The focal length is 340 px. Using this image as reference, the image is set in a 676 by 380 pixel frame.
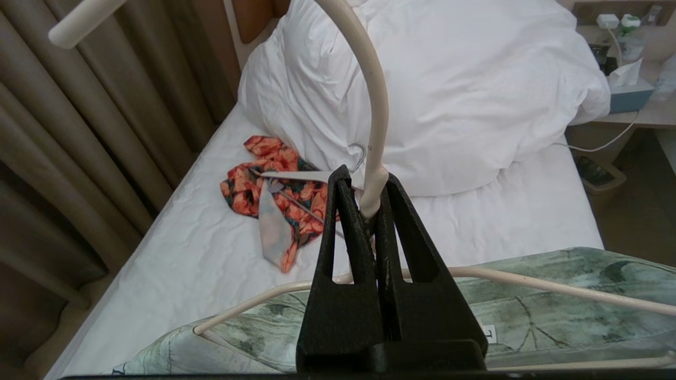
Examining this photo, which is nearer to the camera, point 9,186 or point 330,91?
point 330,91

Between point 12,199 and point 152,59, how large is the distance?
0.82 meters

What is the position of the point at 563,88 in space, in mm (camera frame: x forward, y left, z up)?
(880, -585, 270)

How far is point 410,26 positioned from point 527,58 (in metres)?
0.32

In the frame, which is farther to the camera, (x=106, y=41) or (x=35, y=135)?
(x=106, y=41)

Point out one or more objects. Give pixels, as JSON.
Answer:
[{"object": "hanger", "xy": [379, 107]}]

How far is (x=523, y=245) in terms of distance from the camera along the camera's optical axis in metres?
0.81

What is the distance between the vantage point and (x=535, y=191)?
0.92 metres

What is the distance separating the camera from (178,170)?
5.775 ft

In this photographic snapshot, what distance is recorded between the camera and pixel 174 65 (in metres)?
1.68

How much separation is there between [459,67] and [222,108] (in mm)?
1554

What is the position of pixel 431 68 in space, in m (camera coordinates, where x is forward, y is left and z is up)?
(0.827, -0.225, 0.299)

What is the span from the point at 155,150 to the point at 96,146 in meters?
0.27

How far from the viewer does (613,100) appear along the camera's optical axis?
1.17 metres

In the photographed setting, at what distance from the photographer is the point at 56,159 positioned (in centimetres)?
124.1

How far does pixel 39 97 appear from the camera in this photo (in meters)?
1.19

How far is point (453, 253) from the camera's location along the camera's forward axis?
0.82m

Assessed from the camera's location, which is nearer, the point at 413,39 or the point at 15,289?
the point at 413,39
